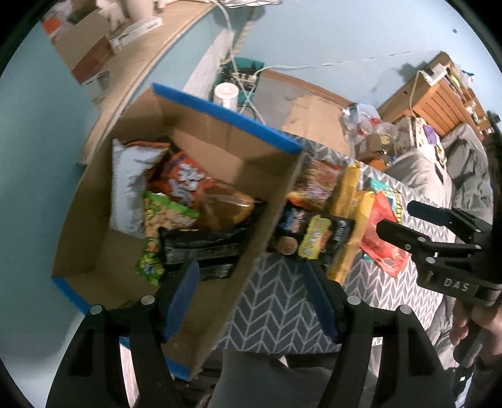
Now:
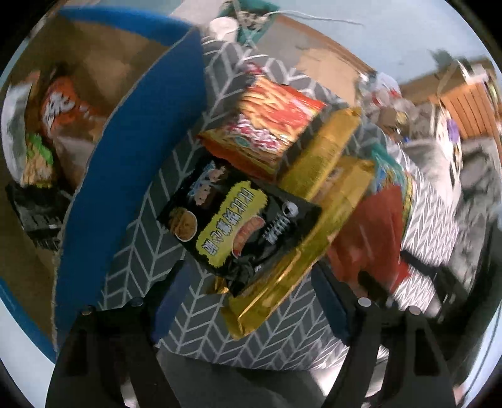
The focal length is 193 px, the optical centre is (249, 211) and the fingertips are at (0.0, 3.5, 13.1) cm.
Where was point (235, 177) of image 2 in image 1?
[310, 214]
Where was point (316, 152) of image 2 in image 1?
[344, 194]
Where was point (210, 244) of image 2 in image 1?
[306, 250]
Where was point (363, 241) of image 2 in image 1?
[378, 236]
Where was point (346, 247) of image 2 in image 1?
[370, 242]
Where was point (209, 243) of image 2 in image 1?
[306, 250]
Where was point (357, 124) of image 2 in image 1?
[359, 171]
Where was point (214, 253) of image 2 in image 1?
[310, 254]
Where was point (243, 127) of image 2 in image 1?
[310, 188]
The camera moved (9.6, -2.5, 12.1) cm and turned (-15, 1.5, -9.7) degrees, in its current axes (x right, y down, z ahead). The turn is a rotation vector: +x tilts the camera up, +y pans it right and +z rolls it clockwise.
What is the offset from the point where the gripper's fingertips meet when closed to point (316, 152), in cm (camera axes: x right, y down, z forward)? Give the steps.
Match in image 1: (344, 194)
Lens distortion: too large to triangulate
Depth ≈ 15.0 cm
Right of the camera ≈ 5.7 cm
Down from the camera ≈ -5.0 cm
From the fingertips = (right, down, depth) - fingertips = (5.7, -5.0, 15.0) - (0.0, 3.5, 13.1) = (5.7, -8.5, 1.9) cm
Is that point where the fingertips would close? no
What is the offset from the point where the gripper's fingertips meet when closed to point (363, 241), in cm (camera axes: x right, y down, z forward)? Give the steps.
Match in image 1: (378, 236)
Lens distortion: too large to triangulate
Depth ≈ 17.0 cm
Right of the camera ≈ 11.7 cm
Down from the camera ≈ 3.1 cm
From the fingertips = (right, down, depth) - fingertips = (11.7, 3.1, 17.0) - (0.0, 3.5, 13.1) = (11.7, -0.4, 3.9) cm
Is that point where the fingertips would close? no
